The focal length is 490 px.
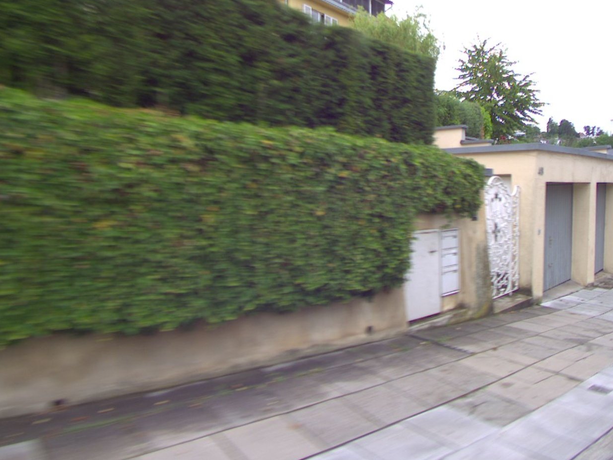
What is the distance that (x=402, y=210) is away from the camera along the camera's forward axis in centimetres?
520

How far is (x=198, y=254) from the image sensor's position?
12.7ft

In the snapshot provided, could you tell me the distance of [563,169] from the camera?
8470 mm

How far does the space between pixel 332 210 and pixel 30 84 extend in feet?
8.57

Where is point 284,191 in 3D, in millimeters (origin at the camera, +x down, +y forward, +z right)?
(-325, 4332, -183)

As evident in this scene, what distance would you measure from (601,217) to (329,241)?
9.91 meters

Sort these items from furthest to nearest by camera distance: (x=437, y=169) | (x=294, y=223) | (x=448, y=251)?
(x=448, y=251), (x=437, y=169), (x=294, y=223)

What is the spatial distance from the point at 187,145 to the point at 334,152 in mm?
1418

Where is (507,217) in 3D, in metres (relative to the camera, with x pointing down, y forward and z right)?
(-0.18, 7.69, 3.21)

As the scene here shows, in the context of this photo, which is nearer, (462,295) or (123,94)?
(123,94)

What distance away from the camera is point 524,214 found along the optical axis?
25.9 feet

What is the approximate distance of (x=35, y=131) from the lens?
3.19 meters

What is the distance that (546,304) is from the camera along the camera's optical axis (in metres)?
7.77

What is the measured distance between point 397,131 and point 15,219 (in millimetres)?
4713

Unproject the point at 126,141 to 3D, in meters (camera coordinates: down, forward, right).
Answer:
(-0.59, 3.48, -1.24)

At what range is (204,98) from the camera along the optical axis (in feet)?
15.2

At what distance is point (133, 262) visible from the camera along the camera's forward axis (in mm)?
3566

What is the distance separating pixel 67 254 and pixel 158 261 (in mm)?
591

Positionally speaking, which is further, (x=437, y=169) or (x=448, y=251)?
(x=448, y=251)

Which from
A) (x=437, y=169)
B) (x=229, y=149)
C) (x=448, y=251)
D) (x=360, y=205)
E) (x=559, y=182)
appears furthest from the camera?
(x=559, y=182)

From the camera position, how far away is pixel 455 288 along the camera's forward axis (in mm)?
6384

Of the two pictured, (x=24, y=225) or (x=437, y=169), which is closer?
(x=24, y=225)

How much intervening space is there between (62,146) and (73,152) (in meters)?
0.07
